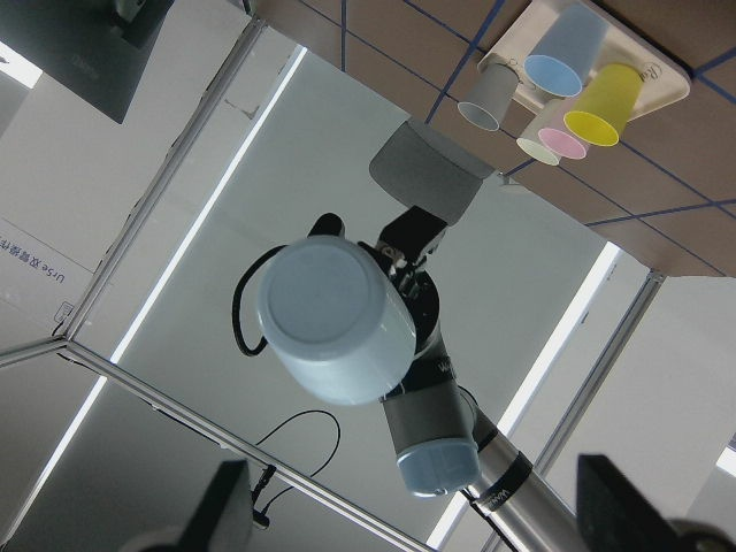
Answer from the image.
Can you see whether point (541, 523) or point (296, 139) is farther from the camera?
point (296, 139)
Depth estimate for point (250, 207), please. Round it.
2.4 m
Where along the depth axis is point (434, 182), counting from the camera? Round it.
2.1 m
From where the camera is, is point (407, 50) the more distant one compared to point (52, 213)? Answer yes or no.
no
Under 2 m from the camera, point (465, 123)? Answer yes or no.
yes
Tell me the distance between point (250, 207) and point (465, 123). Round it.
1.4 m
